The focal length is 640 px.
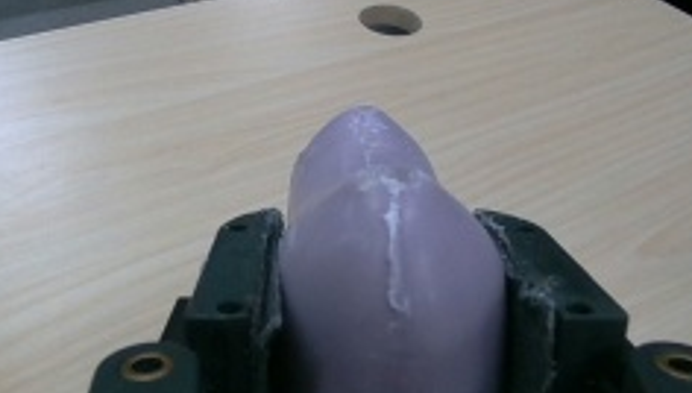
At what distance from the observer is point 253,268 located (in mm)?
85

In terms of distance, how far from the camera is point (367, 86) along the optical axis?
444 millimetres

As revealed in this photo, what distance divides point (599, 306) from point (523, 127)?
0.368m

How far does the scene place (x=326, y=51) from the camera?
0.475 metres

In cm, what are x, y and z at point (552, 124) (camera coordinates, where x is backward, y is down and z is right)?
(-43.5, -4.8, 13.9)

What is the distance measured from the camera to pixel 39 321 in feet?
0.899

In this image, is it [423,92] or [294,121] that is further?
[423,92]

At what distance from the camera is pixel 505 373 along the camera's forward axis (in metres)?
0.083

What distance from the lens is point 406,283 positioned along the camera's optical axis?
0.072 metres

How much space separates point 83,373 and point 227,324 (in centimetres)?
21.6

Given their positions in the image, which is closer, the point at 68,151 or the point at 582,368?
the point at 582,368

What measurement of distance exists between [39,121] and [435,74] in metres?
0.268

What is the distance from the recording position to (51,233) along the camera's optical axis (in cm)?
31.4

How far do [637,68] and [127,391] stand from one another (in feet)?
1.714

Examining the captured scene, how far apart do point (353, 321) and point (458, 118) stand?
36.8 centimetres

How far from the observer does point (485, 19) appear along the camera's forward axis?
54.4 cm

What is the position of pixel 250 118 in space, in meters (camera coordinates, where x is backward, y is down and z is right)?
(-0.402, -0.049, -0.060)

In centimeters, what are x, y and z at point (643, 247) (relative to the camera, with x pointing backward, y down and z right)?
(-35.4, 2.9, 16.4)

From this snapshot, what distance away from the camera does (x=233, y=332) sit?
73mm

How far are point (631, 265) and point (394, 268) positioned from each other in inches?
12.14

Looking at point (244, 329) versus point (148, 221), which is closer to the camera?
point (244, 329)

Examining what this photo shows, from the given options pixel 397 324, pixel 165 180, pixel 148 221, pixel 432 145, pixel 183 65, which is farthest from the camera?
pixel 183 65

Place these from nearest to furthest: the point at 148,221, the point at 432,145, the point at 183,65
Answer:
1. the point at 148,221
2. the point at 432,145
3. the point at 183,65
